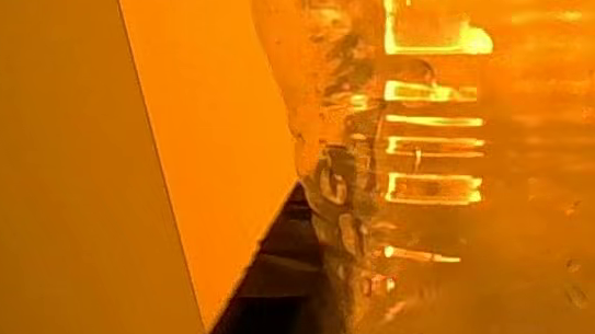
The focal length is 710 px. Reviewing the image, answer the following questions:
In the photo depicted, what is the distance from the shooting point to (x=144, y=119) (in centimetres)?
16.7

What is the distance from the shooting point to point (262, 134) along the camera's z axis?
0.16 metres

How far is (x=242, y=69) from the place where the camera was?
0.16 meters

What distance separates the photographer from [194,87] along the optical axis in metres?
0.16

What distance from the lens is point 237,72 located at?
15.9 cm

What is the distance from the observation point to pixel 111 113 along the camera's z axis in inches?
6.34
